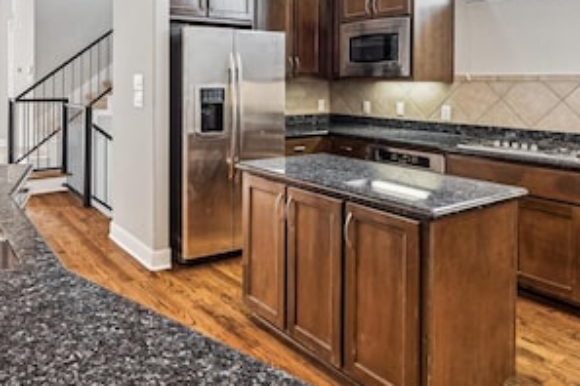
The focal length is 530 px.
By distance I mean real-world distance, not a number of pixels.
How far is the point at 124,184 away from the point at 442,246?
9.25ft

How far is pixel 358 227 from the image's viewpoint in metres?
2.28

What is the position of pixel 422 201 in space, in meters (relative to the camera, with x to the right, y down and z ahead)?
(0.48, 0.02, 2.07)

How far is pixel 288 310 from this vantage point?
8.91ft

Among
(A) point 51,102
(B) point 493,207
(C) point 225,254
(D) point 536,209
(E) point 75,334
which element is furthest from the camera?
(A) point 51,102

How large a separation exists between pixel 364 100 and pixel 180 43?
7.15 feet

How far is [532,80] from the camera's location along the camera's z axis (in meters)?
3.93

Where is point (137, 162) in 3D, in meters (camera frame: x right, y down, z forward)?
(-1.15, -0.24, 3.91)

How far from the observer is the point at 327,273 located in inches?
97.1

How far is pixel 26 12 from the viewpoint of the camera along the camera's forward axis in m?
6.71

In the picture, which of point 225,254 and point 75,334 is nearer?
point 75,334

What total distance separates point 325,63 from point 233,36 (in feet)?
4.55

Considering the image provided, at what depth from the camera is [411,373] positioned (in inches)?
85.1

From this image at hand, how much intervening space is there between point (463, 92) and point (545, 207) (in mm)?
1403

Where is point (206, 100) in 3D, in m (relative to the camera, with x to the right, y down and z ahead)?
(-0.62, -0.69, 3.79)

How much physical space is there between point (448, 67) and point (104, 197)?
3609mm

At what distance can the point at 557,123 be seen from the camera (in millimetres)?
3844

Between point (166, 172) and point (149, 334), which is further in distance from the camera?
point (166, 172)

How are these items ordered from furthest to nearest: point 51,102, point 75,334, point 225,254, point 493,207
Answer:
point 51,102 > point 225,254 > point 493,207 > point 75,334

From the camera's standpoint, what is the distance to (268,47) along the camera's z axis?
161 inches

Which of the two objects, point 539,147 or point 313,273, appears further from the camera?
point 539,147

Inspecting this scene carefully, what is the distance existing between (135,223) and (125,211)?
20 cm

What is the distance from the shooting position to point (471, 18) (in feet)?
13.9
